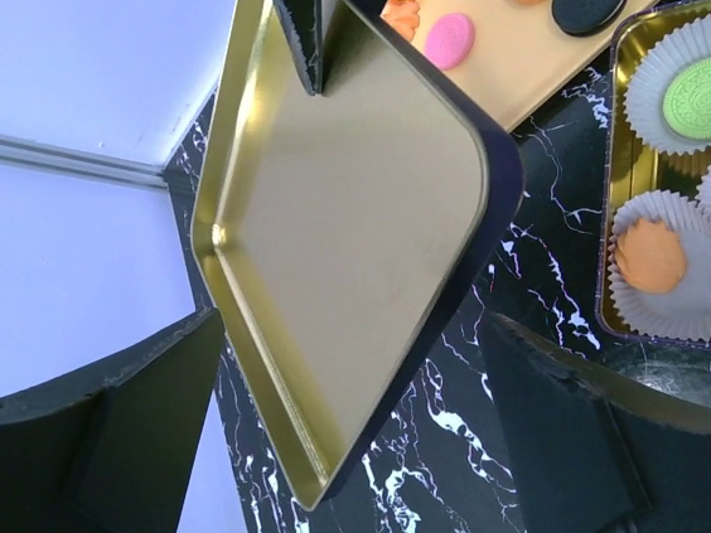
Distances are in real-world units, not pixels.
### Q: distance between the spot at pixel column 209, row 450 and the spot at pixel column 46, row 32?
534 millimetres.

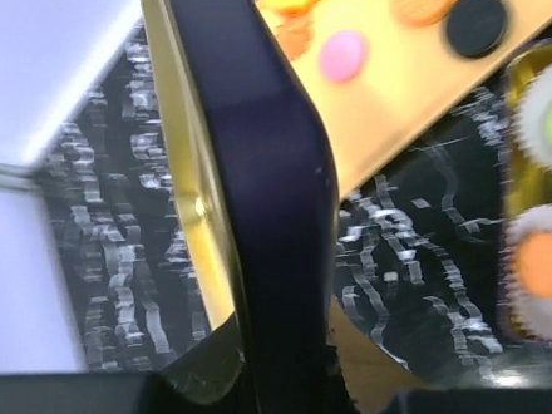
### Q: distance between the spot at pixel column 521, row 354 and the spot at pixel column 144, row 176?
434 millimetres.

